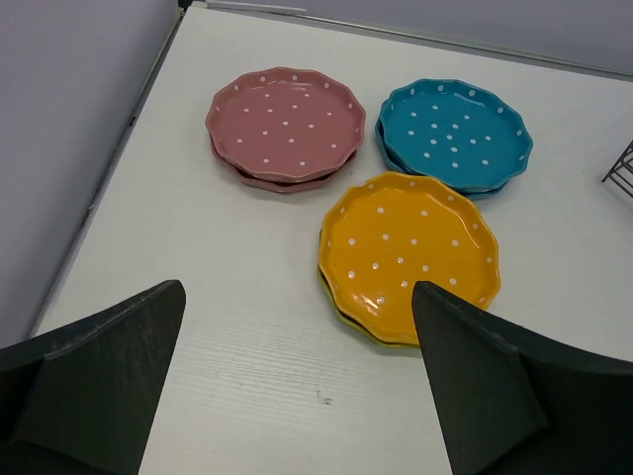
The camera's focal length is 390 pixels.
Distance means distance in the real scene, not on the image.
d(point <454, 352>, point <568, 421>)	46 mm.
distance between point <157, 264> and point <460, 73>	520 mm.
far object point <460, 73> vs point <237, 394>	Point <460, 73>.
camera-to-point <568, 421> distance	61 mm.
